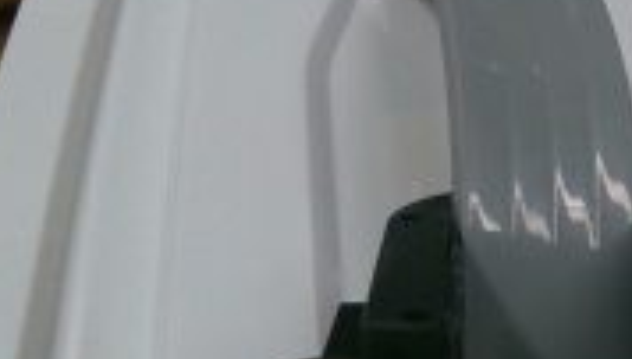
1. What is the depth value of the lid located at x=172, y=133?
about 23.4 cm
2. please estimate depth for point x=513, y=151
about 10.7 cm
3. Tell me if point x=530, y=282 is beyond 4 cm from the camera.
yep
4. Which one's further back, point x=580, y=236 or point x=214, y=296?
point x=214, y=296
5. What's the camera's distance to the handle located at x=530, y=111?
about 11.2 cm
6. Between point x=594, y=168 and point x=165, y=161, which is further from where the shot was taken?
point x=165, y=161
7. What's the distance from my viewpoint to point x=356, y=186?
about 21.3 cm
